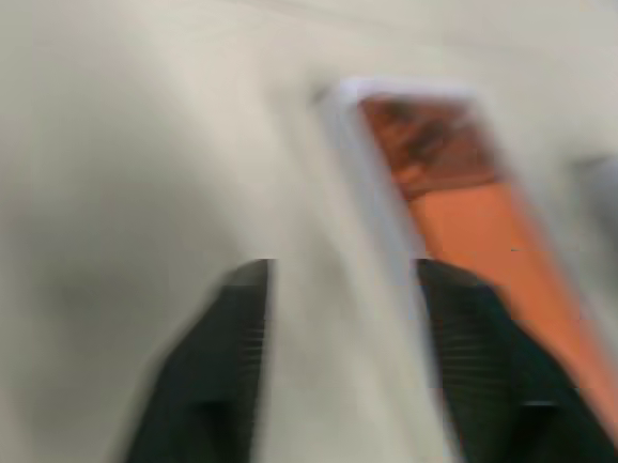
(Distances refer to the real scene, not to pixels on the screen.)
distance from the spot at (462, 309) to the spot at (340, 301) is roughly 7 centimeters
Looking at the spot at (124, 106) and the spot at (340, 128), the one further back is the spot at (340, 128).
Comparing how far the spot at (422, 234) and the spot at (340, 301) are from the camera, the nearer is the spot at (340, 301).
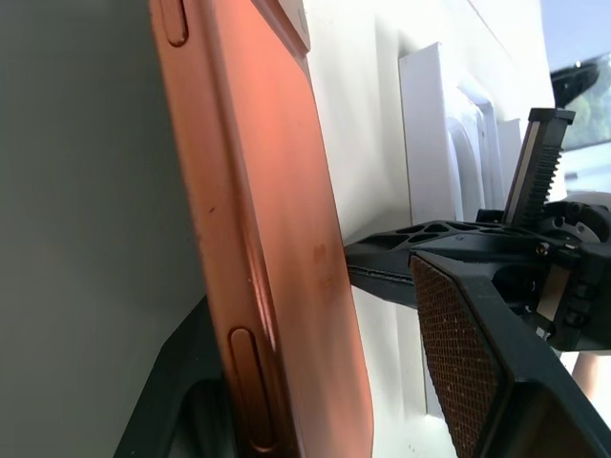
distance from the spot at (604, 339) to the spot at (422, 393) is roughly 8 centimeters
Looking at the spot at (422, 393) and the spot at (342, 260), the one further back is the spot at (422, 393).
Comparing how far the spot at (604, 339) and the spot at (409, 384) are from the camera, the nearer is the spot at (604, 339).
